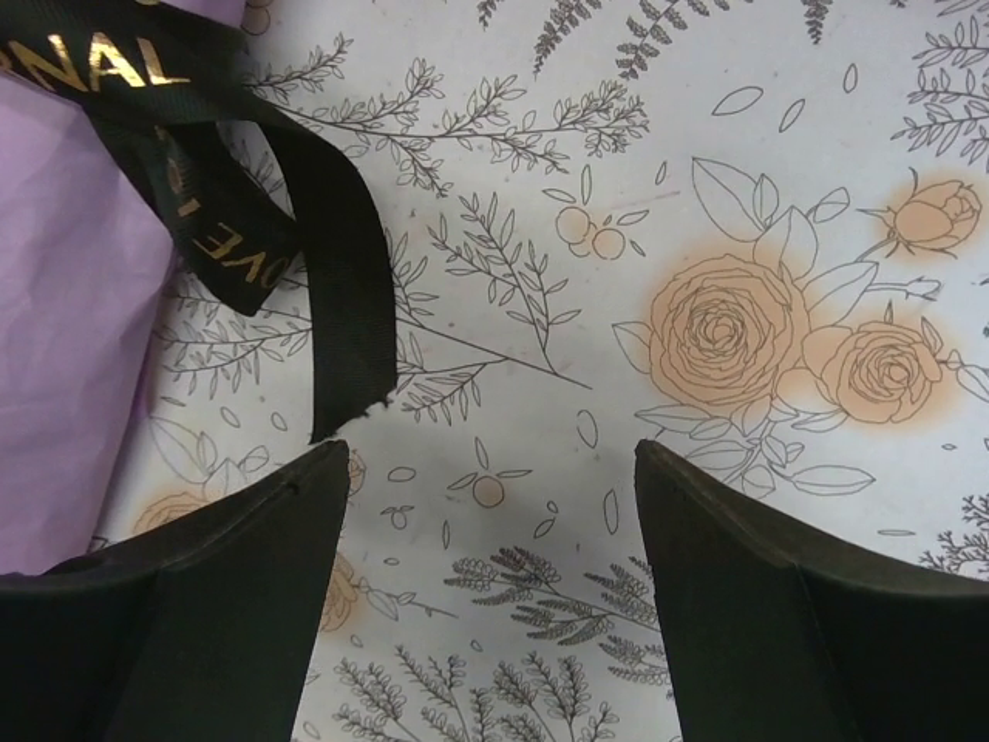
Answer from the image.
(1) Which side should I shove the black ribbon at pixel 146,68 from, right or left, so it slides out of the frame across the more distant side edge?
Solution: left
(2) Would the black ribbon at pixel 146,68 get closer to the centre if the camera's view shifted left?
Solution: yes
